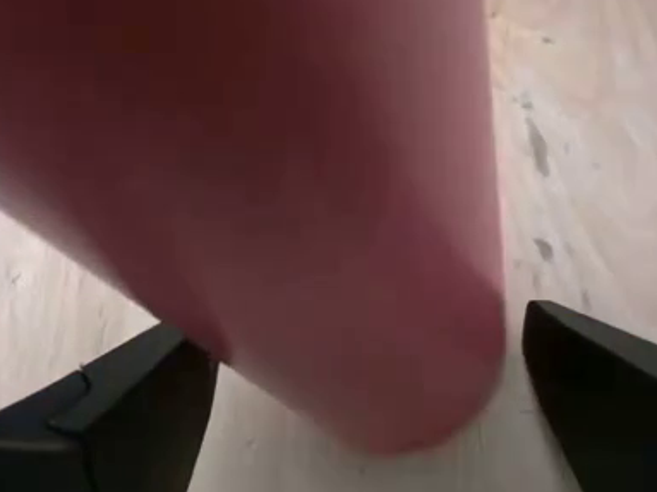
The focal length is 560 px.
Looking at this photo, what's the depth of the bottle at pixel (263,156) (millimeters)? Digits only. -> 47
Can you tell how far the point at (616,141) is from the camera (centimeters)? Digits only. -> 13.2
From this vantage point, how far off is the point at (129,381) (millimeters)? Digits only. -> 71
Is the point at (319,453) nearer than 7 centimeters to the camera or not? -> no
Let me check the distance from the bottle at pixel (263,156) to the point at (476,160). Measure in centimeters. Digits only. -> 3.3
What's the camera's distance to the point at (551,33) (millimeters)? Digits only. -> 153
